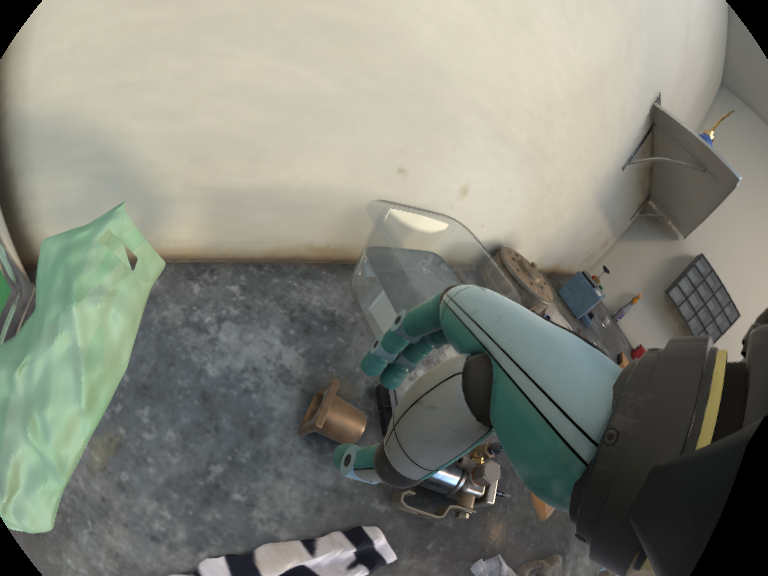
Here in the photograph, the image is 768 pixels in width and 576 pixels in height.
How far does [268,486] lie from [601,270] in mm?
1768

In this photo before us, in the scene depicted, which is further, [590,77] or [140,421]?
[590,77]

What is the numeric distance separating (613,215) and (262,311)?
1.20m

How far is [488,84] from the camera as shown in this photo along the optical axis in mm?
225

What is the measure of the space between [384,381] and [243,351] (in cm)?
13.2

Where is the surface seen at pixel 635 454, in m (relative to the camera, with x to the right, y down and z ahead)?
(0.046, 0.030, 0.027)

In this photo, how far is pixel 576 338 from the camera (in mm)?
69

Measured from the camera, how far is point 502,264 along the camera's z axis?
18.71 inches

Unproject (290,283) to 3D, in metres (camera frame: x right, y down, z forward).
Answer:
(-0.110, -0.005, 0.303)

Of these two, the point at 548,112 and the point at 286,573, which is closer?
the point at 286,573

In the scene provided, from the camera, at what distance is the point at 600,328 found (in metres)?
0.84

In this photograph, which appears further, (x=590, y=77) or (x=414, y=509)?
(x=590, y=77)

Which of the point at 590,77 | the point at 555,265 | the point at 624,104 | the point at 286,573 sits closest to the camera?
the point at 286,573

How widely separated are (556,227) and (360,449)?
706mm

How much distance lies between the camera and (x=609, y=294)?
3.911 ft

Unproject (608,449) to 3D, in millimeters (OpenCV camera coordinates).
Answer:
(46, 33, 34)

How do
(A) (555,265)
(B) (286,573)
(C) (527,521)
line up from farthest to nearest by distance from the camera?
(A) (555,265) → (C) (527,521) → (B) (286,573)

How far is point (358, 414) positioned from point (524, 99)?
0.40 m

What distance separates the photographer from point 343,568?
12.1 cm

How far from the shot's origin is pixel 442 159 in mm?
296

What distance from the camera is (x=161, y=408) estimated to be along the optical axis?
14.7 cm

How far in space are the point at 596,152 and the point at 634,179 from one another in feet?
1.61

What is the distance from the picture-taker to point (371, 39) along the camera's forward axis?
6.13 inches
